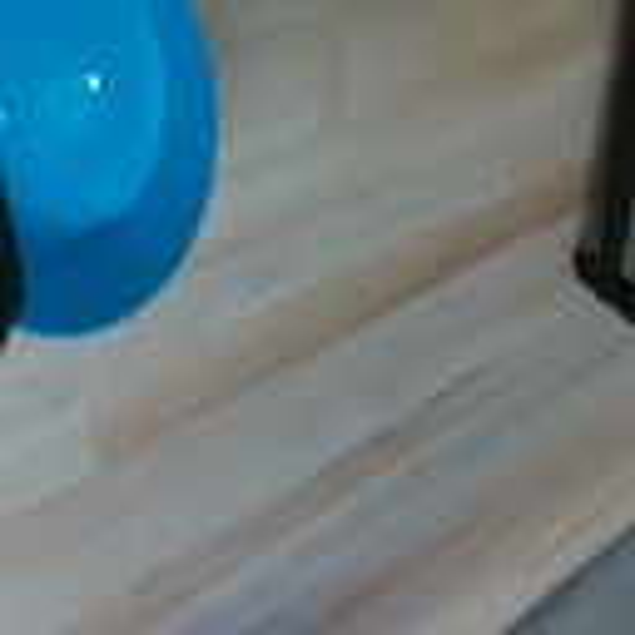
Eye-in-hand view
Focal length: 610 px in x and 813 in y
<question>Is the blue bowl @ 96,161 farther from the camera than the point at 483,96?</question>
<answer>no</answer>
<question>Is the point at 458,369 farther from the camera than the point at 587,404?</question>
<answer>no</answer>
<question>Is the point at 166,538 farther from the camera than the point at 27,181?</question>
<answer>yes</answer>
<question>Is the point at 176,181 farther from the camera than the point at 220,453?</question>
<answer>no</answer>
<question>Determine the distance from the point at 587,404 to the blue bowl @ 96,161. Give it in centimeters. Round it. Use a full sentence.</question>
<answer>Between the point at 587,404 and the blue bowl @ 96,161, the distance is 50cm.</answer>
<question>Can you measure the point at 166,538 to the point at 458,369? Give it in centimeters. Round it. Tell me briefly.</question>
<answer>The point at 166,538 and the point at 458,369 are 24cm apart.</answer>
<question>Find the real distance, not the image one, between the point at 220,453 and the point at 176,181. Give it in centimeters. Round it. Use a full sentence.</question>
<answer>From the point at 220,453 to the point at 176,181 it is 15cm.</answer>
